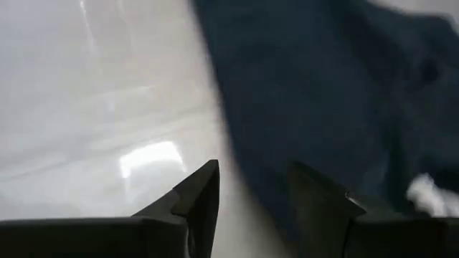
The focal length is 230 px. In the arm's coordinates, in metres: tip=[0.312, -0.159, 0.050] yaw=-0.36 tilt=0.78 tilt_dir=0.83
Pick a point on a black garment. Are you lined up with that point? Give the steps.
Black garment: pixel (294, 54)
Where the gripper would land if lowered straight down: (213, 188)
Offset right in the image ~ 0.077 m
Offset up in the image ~ 0.134 m
Image right, in the arm's axes = (cos(yaw), sin(yaw)) = (cos(-0.36), sin(-0.36)) = (0.936, -0.352)
Image up, in the arm's axes = (-sin(yaw), cos(yaw)) = (0.352, 0.936)
Move = offset right * image right + offset up * image up = 0.077 * (0.936, -0.352) + 0.134 * (0.352, 0.936) = (0.119, 0.098) m
Target = tip + move = (0.312, -0.159) + (0.119, 0.098) = (0.431, -0.061) m
Length of the move = sqrt(0.119**2 + 0.098**2) = 0.154 m
Lined up (within 0.02 m)? 0.154 >= 0.02, so no
